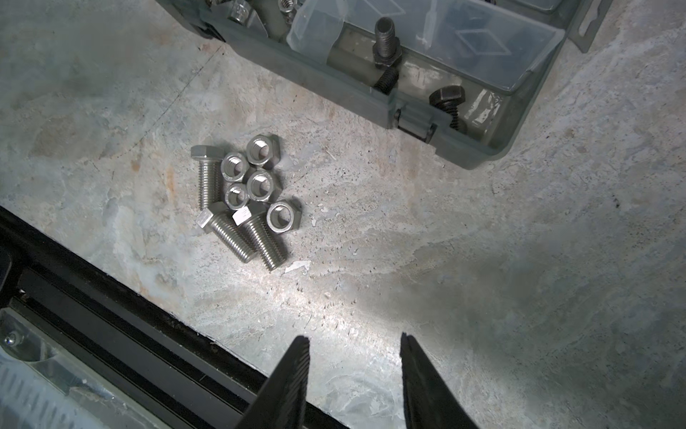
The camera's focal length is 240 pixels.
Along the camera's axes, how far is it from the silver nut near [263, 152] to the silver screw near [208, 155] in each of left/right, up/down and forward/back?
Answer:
4.0 cm left, 0.5 cm down, 1.1 cm back
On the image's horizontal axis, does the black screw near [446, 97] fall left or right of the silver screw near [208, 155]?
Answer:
Right
